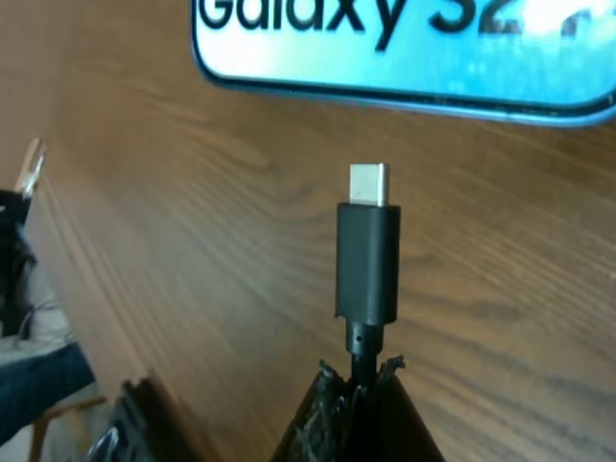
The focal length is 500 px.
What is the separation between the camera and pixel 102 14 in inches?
23.32

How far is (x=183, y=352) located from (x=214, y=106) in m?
0.184

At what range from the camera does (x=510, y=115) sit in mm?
58

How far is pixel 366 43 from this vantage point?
6.8 centimetres

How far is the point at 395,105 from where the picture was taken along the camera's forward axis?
0.223 feet

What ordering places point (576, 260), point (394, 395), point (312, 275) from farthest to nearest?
1. point (312, 275)
2. point (576, 260)
3. point (394, 395)

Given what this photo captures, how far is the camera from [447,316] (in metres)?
0.217

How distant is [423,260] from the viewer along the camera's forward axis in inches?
9.04

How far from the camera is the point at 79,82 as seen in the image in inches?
24.60

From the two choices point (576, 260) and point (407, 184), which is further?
point (407, 184)

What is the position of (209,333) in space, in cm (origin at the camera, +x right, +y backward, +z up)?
(-6.6, -35.8, -7.1)

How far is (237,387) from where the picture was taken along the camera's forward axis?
32.7 centimetres

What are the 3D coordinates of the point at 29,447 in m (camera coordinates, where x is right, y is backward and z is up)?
(-1.061, -2.086, -0.835)

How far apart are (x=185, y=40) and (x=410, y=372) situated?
0.340m

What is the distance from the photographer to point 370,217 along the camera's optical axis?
0.088 meters

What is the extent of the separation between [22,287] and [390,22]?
13.698ft

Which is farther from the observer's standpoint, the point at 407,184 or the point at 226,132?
the point at 226,132

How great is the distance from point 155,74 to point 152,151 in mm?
73

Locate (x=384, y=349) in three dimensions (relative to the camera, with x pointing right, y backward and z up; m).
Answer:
(0.038, -0.242, -0.057)

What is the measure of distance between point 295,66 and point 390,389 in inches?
2.11

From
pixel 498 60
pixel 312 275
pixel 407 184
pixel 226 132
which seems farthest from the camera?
pixel 226 132

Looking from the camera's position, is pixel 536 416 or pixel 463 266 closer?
pixel 536 416

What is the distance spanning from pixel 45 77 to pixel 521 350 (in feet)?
2.172
